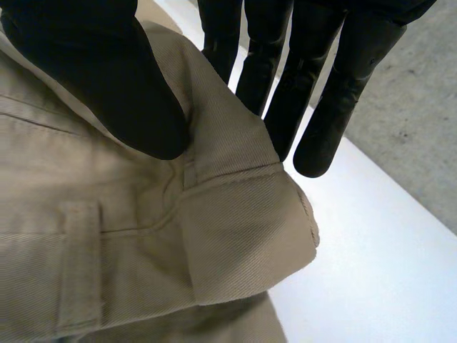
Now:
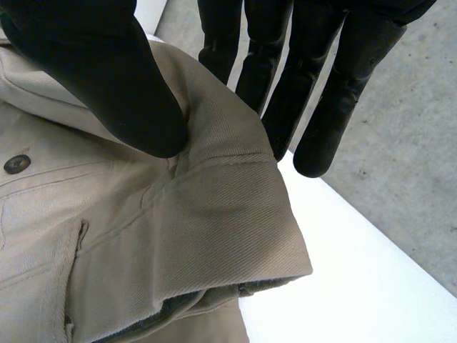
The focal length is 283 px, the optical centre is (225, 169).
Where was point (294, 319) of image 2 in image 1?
[339, 299]
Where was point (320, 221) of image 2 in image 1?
[356, 185]
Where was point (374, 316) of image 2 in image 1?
[434, 302]
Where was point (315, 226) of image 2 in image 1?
[351, 189]
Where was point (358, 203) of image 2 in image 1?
[396, 171]
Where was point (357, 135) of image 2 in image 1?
[400, 89]
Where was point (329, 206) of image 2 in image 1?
[364, 172]
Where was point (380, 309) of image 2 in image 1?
[438, 293]
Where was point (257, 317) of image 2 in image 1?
[290, 294]
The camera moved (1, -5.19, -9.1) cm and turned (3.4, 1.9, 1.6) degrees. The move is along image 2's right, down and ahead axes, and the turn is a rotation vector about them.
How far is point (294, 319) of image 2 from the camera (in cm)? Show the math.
In image 1: (339, 299)
Lens distortion: small
Without the rotation = (339, 299) rotated by (-3.4, -1.9, -1.6) degrees = (335, 315)
Shift in x = 335 - 294 = 41 px
Pixels from centre = 335 - 225 = 110 px
Depth = (focal length · move right - pixels from centre · move ahead) / shift = (283 · 1 - 110 · (-9.1)) / 41 = (283 - (-1001)) / 41 = 1284 / 41 = 31.3 cm
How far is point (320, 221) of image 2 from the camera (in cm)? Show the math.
In image 1: (356, 185)
Lens distortion: small
Without the rotation = (356, 185) rotated by (-3.4, -1.9, -1.6) degrees = (346, 198)
Shift in x = 346 - 320 = 26 px
Pixels from centre = 346 - 225 = 121 px
Depth = (focal length · move right - pixels from centre · move ahead) / shift = (283 · 1 - 121 · (-9.1)) / 26 = (283 - (-1101.1)) / 26 = 1384.1 / 26 = 53.2 cm
